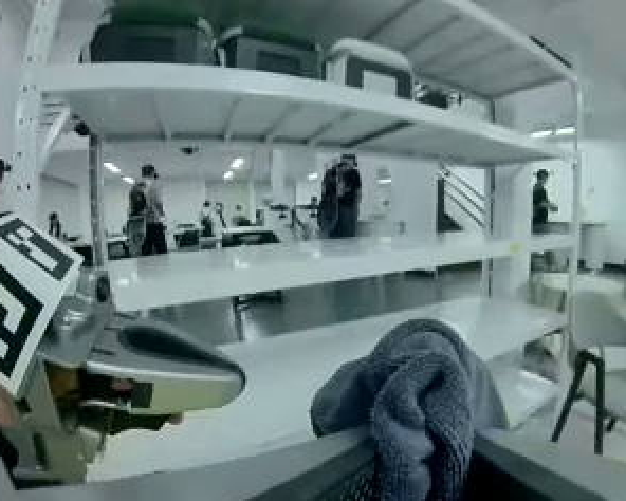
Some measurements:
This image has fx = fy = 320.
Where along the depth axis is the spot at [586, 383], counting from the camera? 0.88m.
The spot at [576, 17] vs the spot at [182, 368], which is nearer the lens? The spot at [182, 368].
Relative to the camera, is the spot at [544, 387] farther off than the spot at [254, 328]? No.
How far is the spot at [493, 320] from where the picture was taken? 1.34m.
